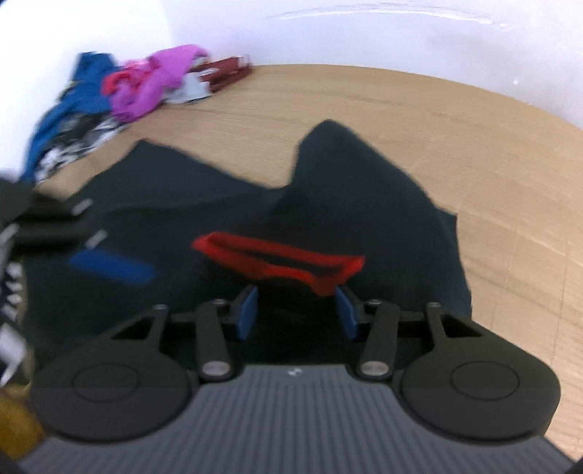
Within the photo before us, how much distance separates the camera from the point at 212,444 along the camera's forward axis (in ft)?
0.126

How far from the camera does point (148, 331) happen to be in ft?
0.267

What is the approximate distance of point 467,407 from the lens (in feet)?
0.140

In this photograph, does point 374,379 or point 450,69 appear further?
point 450,69

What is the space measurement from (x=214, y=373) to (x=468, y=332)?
0.080 m

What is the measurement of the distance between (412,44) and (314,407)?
2.108ft

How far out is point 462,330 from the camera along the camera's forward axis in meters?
0.077

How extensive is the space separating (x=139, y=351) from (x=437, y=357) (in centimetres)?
8.1

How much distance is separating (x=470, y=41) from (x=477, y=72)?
6.8 centimetres

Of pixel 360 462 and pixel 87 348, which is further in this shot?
pixel 87 348

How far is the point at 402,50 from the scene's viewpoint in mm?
451

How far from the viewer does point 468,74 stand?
0.396 meters

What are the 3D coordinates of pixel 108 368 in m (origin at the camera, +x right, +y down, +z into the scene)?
(-0.049, 0.032, 0.052)

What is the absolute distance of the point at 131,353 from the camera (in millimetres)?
60

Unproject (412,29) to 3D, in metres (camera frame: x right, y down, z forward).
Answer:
(0.243, -0.450, 0.400)

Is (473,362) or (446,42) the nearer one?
(473,362)

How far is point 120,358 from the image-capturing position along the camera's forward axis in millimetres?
57
